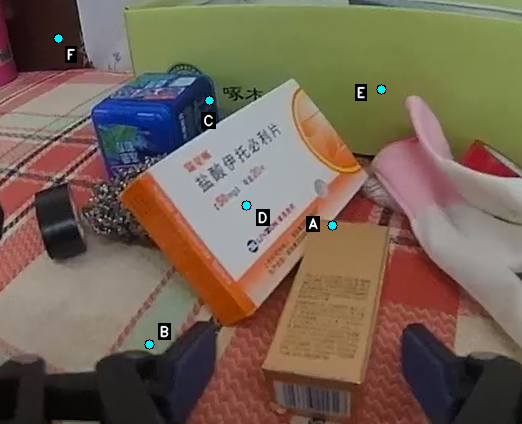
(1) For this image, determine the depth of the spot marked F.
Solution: Looking through the camera, the spot marked F is about 54.4 centimeters away.
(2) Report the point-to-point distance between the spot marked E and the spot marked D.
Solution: The spot marked E and the spot marked D are 11.4 centimeters apart.
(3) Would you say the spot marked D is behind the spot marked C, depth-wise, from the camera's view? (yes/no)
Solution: No
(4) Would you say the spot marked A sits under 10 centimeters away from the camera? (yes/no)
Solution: No
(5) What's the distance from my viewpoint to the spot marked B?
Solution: The camera sees the spot marked B at a depth of 18.6 centimeters.
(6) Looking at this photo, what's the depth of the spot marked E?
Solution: From the lens, the spot marked E is about 26.0 centimeters away.
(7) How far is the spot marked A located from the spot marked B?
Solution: The straight-line distance between the spot marked A and the spot marked B is 8.7 centimeters.
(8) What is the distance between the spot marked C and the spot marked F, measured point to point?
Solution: The distance from the spot marked C to the spot marked F is 36.8 centimeters.
